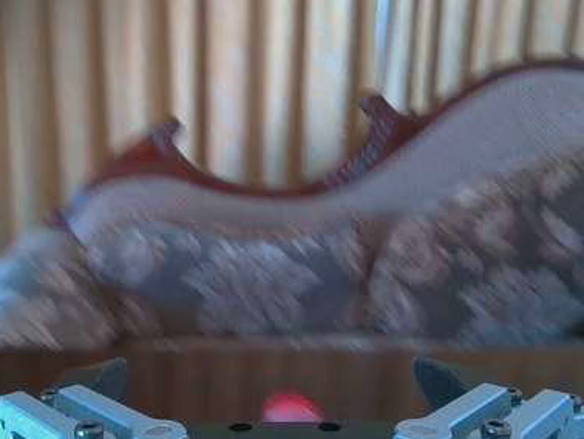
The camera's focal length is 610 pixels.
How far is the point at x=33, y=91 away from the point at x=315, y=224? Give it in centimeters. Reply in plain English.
Around 119 cm.
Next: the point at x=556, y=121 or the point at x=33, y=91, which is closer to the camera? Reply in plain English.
Going with the point at x=556, y=121.
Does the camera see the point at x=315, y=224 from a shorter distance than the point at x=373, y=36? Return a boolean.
True
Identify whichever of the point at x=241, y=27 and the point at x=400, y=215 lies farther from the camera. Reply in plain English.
That would be the point at x=241, y=27.
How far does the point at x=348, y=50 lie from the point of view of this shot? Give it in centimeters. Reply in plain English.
Roughly 214 cm from the viewpoint.
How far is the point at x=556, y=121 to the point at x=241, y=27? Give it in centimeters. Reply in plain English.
About 105 cm.
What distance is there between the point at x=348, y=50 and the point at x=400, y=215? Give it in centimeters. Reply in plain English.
approx 77 cm
